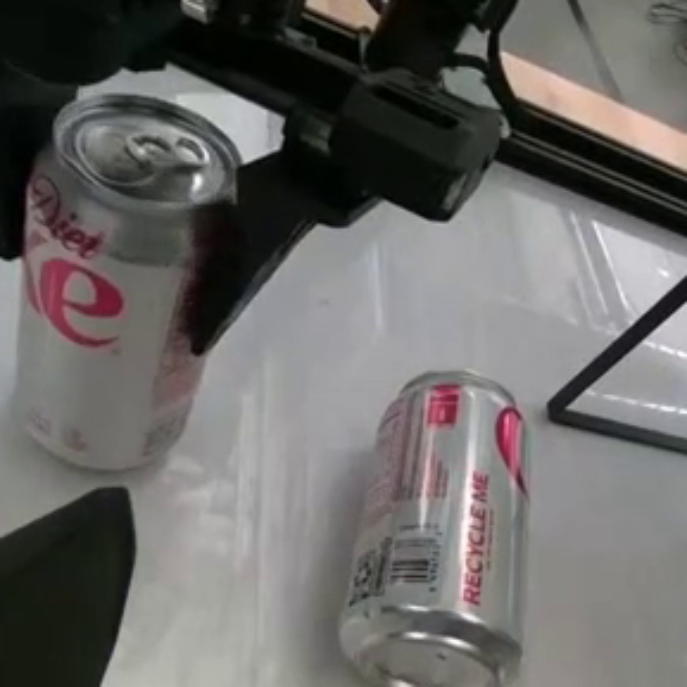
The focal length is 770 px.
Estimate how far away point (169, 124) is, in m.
0.221
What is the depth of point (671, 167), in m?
0.652
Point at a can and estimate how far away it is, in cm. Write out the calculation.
Location: (139, 162)
Endpoints: (21, 265), (187, 295)
Span in pixels = sqrt((187 - 21)^2 + (295 - 265)^2) = 169 px
Real span: about 5.0 cm
Distance from the camera = focal length * real span / span in pixels = 770 * 5.0 / 169 = 22.8 cm
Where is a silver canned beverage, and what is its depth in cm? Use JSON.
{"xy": [429, 628], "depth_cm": 24.9}
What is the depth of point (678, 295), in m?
0.345
